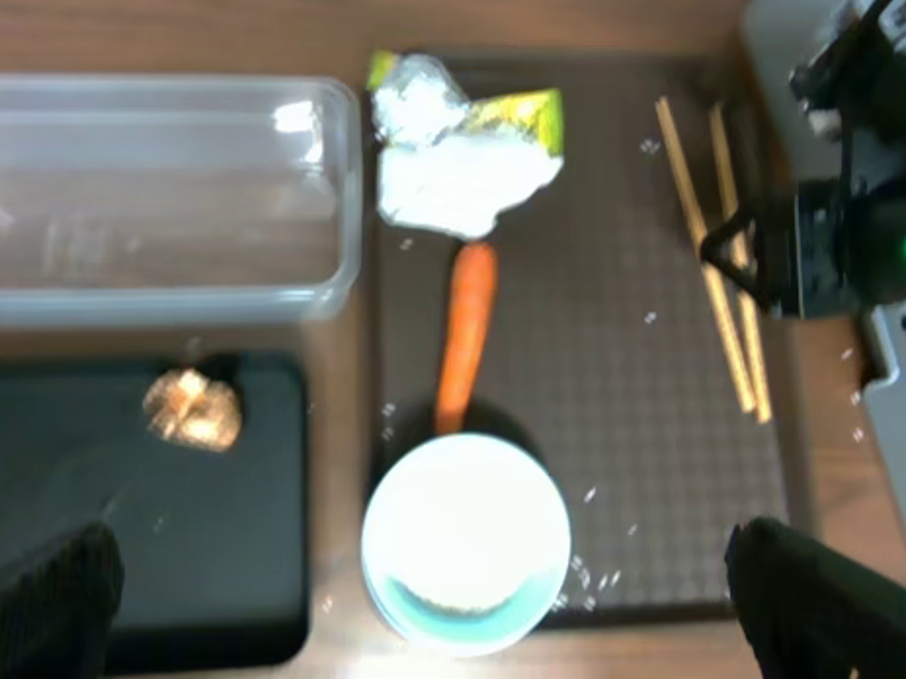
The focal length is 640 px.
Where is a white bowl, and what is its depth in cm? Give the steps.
Location: (465, 523)
Endpoints: (362, 544), (569, 544)
Span in pixels = 569 − 362 = 207 px
Physical span ≈ 12.1 cm
Distance from the camera = focal length × physical span ÷ span in pixels = 640 × 12.1 ÷ 207 = 37.4 cm
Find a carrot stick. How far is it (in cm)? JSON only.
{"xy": [473, 285], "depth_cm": 42.0}
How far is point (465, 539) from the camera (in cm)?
39.6
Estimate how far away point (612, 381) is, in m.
0.44
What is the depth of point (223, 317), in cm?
41.8
